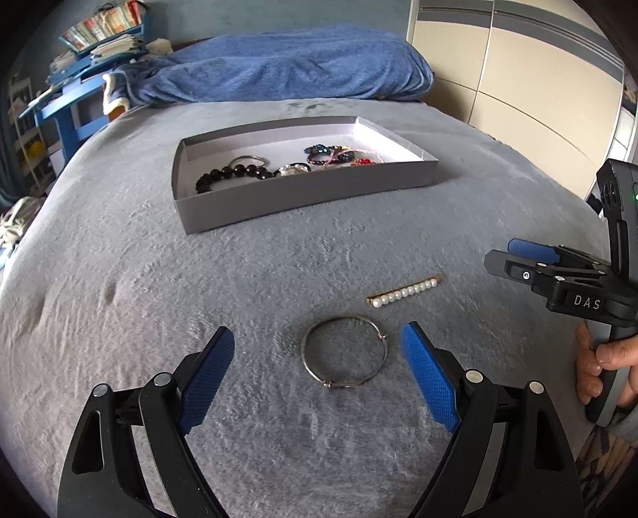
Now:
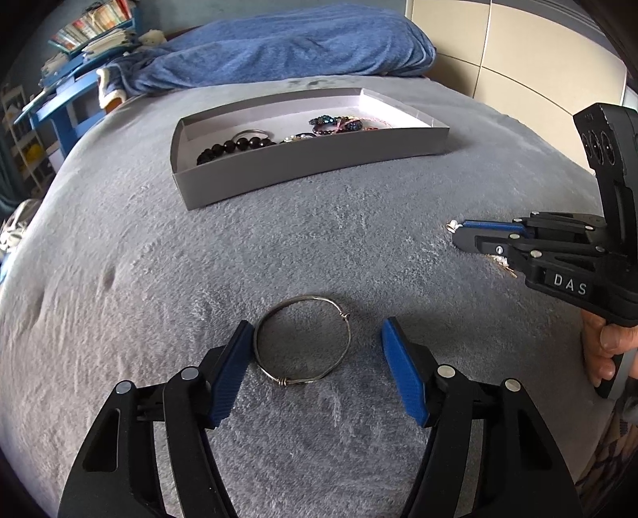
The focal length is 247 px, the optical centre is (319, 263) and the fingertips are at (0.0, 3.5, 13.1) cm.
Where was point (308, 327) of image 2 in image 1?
[293, 351]
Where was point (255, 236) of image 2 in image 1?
[248, 264]
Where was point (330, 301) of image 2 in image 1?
[314, 329]
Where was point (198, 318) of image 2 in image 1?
[193, 337]
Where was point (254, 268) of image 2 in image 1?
[246, 294]
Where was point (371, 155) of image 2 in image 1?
[361, 188]
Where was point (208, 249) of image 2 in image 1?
[204, 274]
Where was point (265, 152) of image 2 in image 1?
[260, 185]
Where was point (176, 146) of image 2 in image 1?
[177, 168]
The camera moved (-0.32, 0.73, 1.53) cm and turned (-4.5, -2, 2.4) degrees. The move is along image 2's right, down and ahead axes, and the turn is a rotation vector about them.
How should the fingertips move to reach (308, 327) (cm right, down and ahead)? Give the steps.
Same point in image 1: (293, 351)
Lens distortion: small
Corrected for the turn = (293, 351) rotated by (4.5, 2, -2.4) degrees = (305, 330)
Shift in x = 305 − 308 = -3 px, too small to triangulate
Estimated depth ≈ 11.9 cm
Right of the camera = (x − centre x) × depth / focal length = (308 − 319) × 11.9 / 247 = -0.5 cm
Down from the camera = (y − centre y) × depth / focal length = (327 − 263) × 11.9 / 247 = 3.1 cm
From the fingertips = (right, down, depth) − fingertips = (-0.5, 3.1, 11.9) − (0.0, 3.5, 13.1) = (-0.5, -0.4, -1.2) cm
Would closing now pinch that exact spot? yes
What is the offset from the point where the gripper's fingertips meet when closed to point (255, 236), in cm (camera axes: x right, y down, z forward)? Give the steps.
Same point in image 1: (248, 264)
Lens distortion: too large to triangulate
Estimated depth ≈ 15.8 cm
Right of the camera = (x − centre x) × depth / focal length = (255 − 319) × 15.8 / 247 = -4.1 cm
Down from the camera = (y − centre y) × depth / focal length = (236 − 263) × 15.8 / 247 = -1.7 cm
From the fingertips = (right, down, depth) − fingertips = (-4.1, -1.7, 15.8) − (0.0, 3.5, 13.1) = (-4.1, -5.2, 2.7) cm
Would closing now pinch that exact spot? no
